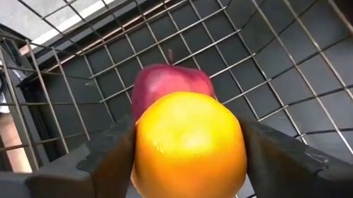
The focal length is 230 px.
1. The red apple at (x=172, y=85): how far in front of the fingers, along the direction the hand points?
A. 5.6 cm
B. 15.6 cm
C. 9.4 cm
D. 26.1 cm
A
